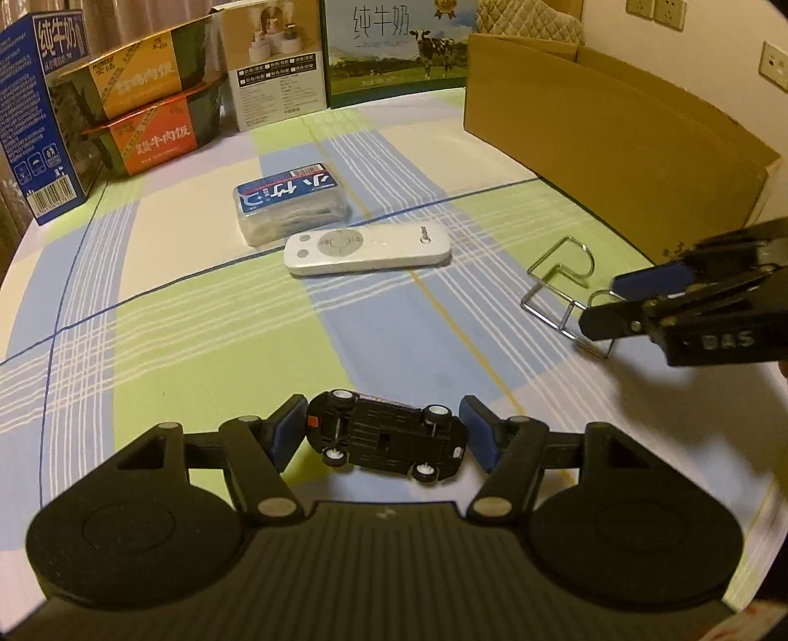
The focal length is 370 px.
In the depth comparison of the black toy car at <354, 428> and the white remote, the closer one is the black toy car.
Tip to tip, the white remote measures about 11.4 centimetres.
